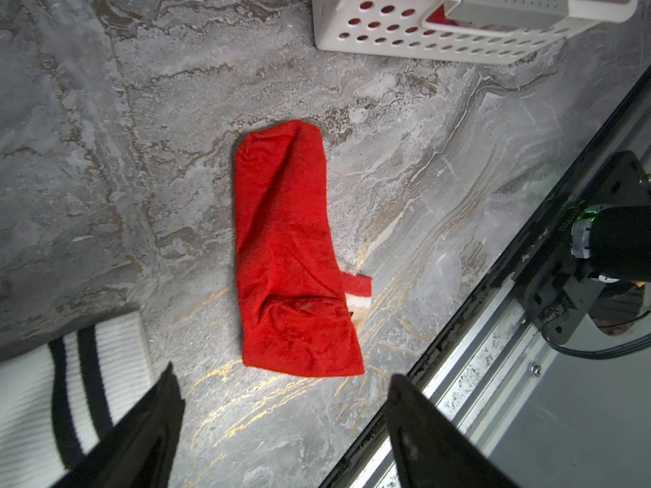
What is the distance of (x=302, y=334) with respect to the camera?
20.1cm

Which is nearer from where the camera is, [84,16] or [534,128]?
[84,16]

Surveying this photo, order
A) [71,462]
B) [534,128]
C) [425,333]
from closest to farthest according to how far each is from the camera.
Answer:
[71,462]
[425,333]
[534,128]

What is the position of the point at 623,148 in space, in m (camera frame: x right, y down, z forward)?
(0.308, -0.095, 0.345)

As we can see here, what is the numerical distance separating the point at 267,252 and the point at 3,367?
0.165 meters

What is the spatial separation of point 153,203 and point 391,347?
0.695 ft

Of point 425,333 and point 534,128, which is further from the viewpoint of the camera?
point 534,128

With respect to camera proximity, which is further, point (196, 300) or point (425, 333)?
point (425, 333)

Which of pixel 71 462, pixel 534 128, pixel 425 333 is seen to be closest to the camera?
pixel 71 462

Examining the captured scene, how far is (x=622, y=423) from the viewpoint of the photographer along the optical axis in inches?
13.47

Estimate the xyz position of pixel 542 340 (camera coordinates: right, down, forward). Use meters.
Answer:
(0.197, 0.083, 0.302)

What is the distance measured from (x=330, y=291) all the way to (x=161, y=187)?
5.35 inches

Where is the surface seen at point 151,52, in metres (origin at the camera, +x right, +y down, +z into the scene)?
(-0.118, -0.122, 0.176)

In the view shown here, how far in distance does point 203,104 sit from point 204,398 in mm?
194

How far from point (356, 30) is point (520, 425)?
13.50 inches

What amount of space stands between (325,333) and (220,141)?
14.8cm

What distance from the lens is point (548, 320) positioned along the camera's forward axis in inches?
11.54

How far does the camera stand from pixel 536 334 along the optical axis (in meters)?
0.304

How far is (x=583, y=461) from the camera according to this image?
1.060 ft

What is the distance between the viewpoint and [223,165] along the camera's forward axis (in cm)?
19.7

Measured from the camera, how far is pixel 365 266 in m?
0.240

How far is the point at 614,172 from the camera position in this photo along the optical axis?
32.7cm

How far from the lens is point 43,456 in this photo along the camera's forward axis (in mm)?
150
